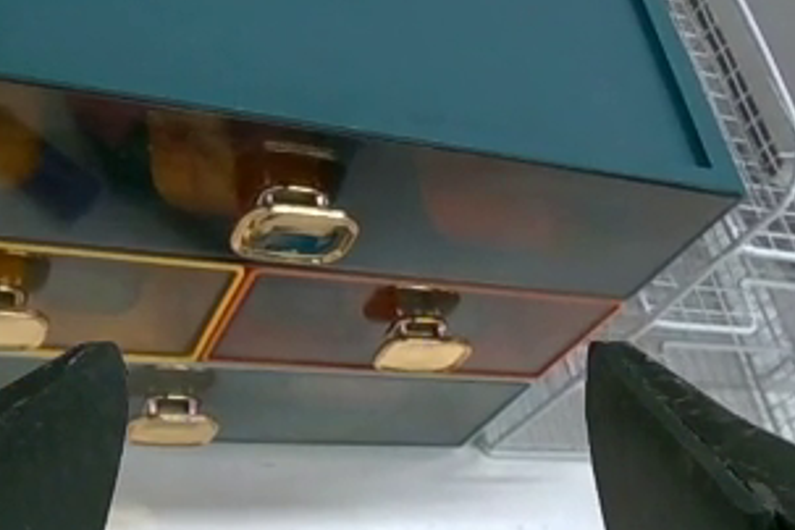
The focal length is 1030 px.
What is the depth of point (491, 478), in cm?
54.3
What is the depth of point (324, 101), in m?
0.309
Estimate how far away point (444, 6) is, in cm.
36.3
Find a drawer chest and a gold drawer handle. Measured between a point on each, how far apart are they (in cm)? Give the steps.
Drawer chest: at (166, 19), depth ≈ 30.2 cm
Gold drawer handle: at (289, 224), depth ≈ 31.9 cm
Difference across the image ≈ 6.9 cm
Depth difference = 31.9 - 30.2 = 1.7 cm
Total distance = √(difference across the image² + depth difference²) = √(6.9² + 1.7²) = 7.1 cm
